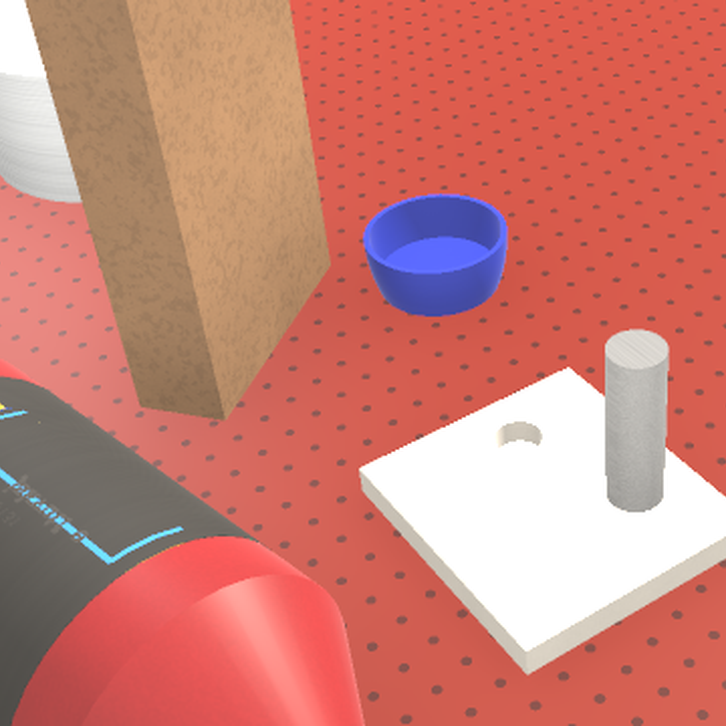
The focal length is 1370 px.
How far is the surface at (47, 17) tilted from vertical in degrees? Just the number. 0
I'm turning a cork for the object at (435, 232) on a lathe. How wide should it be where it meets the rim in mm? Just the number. 40
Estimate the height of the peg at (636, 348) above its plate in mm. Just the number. 44
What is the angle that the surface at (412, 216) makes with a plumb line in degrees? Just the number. 6
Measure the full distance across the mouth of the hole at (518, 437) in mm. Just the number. 12
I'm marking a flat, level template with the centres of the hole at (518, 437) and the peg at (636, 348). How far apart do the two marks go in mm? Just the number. 36
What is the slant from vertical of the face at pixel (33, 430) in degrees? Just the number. 68
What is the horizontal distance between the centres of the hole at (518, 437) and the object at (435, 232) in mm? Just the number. 87
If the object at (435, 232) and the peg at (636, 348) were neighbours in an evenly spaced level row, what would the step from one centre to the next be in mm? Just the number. 117
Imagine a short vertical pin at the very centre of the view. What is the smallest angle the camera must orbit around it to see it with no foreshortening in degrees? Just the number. 38
